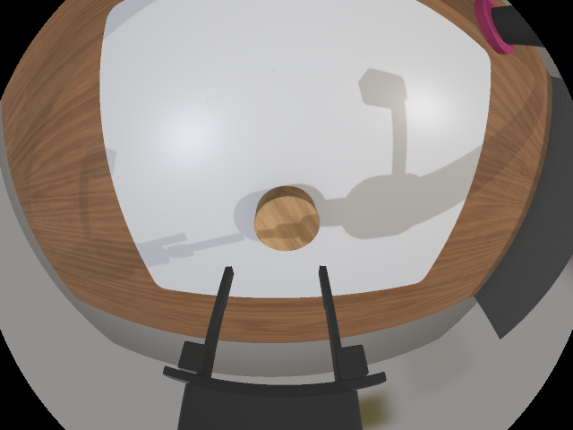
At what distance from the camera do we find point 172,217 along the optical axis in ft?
0.62

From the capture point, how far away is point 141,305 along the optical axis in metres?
0.29

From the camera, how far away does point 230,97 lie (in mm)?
133

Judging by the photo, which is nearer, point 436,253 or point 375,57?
point 375,57

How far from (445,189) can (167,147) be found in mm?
320

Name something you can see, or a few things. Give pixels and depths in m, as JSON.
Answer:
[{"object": "cylinder", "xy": [286, 219], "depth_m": 0.168}]

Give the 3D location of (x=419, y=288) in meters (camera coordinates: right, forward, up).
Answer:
(0.267, 0.301, -0.148)

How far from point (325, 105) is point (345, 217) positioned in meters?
0.12

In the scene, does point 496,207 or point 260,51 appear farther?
point 496,207

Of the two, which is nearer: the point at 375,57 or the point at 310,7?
the point at 310,7

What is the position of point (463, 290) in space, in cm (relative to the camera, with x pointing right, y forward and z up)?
(52.1, 36.2, -22.3)

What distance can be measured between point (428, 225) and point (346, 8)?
0.27 m

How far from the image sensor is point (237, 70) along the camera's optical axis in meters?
0.12

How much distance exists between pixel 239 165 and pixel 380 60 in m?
0.16

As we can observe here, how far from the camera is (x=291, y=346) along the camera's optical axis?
1.99 m

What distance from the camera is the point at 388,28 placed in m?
0.10

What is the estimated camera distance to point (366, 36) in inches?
4.11

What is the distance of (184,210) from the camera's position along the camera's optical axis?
0.18 metres
